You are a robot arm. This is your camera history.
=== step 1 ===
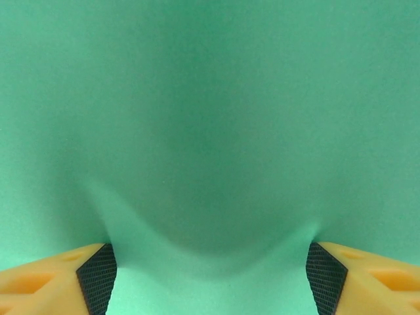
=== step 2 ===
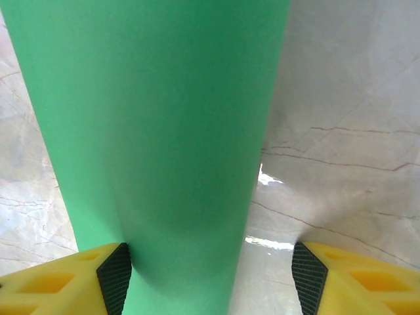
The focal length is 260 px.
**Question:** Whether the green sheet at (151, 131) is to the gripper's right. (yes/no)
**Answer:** no

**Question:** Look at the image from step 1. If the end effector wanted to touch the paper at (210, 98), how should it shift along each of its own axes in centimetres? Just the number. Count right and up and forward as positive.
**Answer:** [-0.1, 5.7, -0.1]

